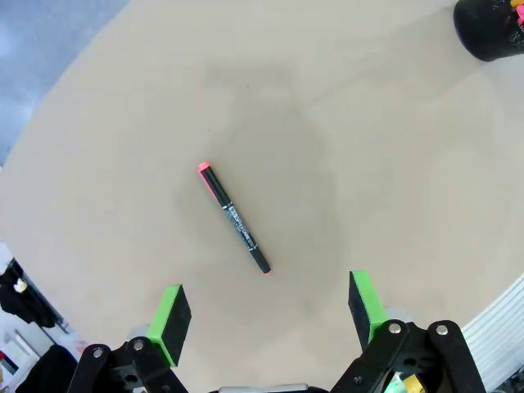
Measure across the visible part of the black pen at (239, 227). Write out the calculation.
Actual size ≈ 13.4 cm
Edge pixels: (201, 164), (267, 273)
Size in pixels = √((267 - 201)² + (273 - 164)²) = 127 px
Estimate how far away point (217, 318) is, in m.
0.341
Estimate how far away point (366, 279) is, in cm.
12.6
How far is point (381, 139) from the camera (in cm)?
27.9
